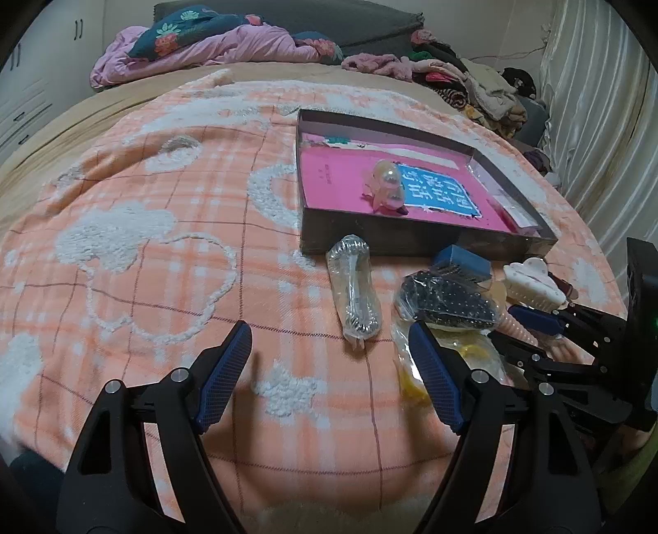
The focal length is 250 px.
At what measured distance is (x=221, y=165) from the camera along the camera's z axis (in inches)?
9.40

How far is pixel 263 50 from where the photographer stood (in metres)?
0.957

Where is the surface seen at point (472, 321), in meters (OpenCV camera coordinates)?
(0.094, 0.039, 0.142)

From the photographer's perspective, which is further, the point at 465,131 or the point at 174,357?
the point at 465,131

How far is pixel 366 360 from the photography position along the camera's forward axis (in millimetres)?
141

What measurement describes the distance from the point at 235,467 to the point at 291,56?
154.4cm

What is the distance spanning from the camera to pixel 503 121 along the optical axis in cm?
127.8

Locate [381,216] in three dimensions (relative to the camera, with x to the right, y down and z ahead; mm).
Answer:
(35, -29, 160)

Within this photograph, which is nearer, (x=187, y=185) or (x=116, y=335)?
(x=116, y=335)

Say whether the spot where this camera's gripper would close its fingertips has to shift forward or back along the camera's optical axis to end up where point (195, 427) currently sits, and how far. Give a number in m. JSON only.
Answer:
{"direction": "back", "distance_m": 0.078}

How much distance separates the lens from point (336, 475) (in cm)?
9.7

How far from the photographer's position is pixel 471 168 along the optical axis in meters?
0.365

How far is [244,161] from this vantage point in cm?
24.9

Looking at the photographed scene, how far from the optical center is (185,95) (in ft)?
1.344

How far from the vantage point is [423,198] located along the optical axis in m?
0.254

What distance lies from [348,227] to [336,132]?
0.223 m

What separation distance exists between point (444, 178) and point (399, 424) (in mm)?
302

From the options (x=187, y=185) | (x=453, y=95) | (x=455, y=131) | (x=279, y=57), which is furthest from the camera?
(x=453, y=95)

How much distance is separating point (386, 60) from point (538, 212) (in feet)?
4.846

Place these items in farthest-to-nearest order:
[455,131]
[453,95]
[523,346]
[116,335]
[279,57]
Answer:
[453,95] → [279,57] → [455,131] → [523,346] → [116,335]

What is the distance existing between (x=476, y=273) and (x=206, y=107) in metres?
0.507

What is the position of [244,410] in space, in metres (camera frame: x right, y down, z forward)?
(-0.044, 0.078, 0.111)

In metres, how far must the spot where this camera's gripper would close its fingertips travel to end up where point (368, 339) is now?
0.033

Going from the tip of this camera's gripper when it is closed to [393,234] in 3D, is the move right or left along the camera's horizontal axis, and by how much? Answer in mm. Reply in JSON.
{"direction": "right", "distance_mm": 46}

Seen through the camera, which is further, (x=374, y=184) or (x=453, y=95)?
(x=453, y=95)

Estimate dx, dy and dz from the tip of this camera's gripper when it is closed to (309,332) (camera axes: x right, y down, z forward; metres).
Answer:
(-0.011, 0.007, 0.015)

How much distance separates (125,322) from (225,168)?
0.180 m
